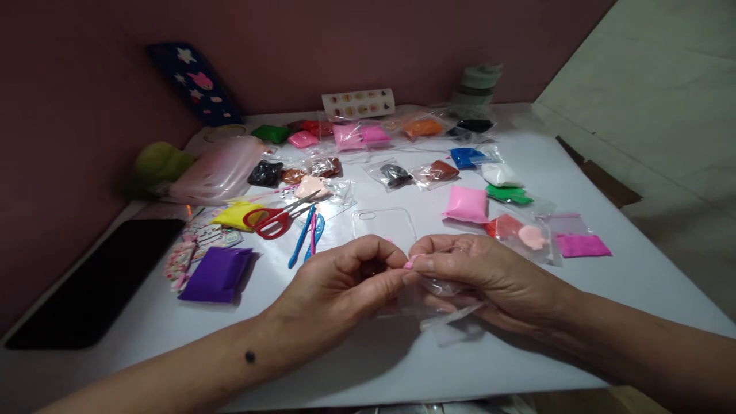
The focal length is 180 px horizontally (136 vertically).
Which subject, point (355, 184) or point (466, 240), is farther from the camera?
point (355, 184)

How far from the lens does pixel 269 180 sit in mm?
280

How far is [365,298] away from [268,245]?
172mm

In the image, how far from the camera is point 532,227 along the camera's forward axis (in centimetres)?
21.1

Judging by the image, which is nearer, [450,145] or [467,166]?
[467,166]

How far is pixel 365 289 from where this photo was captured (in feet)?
0.38

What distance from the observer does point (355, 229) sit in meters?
0.23

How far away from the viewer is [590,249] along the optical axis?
8.28 inches

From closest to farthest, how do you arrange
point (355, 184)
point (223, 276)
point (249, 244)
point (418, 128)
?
point (223, 276) → point (249, 244) → point (355, 184) → point (418, 128)

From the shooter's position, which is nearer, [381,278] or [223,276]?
[381,278]

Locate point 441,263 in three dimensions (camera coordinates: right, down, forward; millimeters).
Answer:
(43, 51, 121)

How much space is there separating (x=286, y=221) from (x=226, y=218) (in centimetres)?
7.3

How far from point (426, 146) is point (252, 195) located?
314 mm

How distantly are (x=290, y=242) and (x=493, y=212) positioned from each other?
270 mm

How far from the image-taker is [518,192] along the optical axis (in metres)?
0.26

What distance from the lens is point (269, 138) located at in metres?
0.34

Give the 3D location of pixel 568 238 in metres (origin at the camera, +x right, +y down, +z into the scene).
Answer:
(0.228, 0.052, 0.218)

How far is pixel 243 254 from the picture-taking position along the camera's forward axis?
203 mm

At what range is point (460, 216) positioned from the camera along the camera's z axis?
0.733ft

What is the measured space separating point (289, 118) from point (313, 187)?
29.8 cm

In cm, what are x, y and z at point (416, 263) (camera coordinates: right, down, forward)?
(2.8, 5.4, 13.0)

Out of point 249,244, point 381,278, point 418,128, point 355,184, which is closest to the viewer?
point 381,278

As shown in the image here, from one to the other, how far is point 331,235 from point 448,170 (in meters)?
0.21
